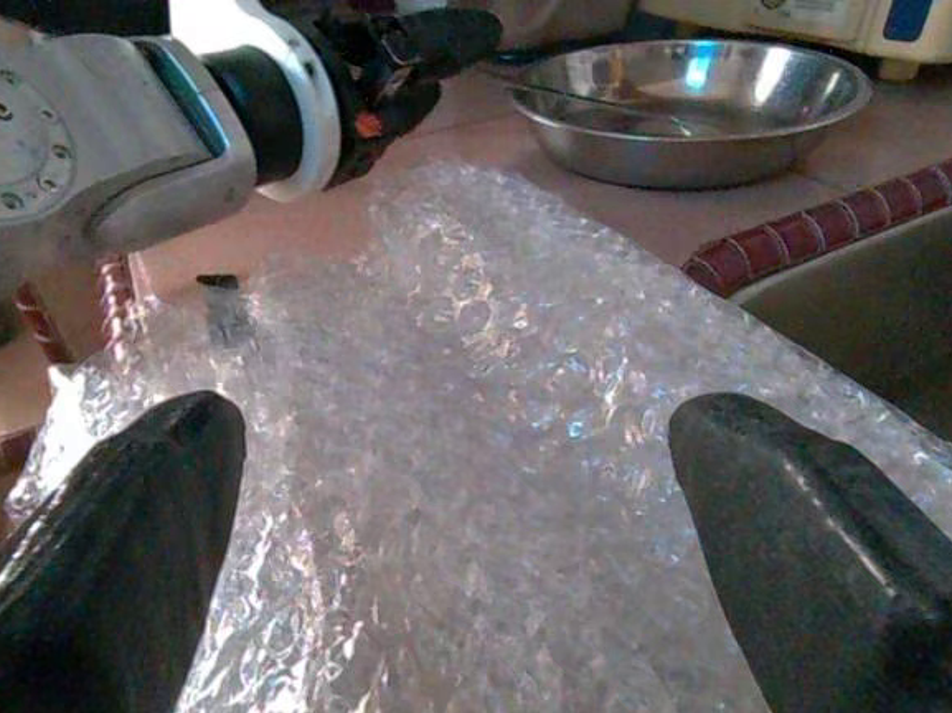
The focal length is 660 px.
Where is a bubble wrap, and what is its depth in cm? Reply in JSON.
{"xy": [464, 603], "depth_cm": 11.9}
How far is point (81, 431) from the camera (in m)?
0.18
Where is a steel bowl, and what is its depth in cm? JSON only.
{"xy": [721, 114], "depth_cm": 35.2}
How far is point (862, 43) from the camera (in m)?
0.35
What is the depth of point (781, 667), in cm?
7.2
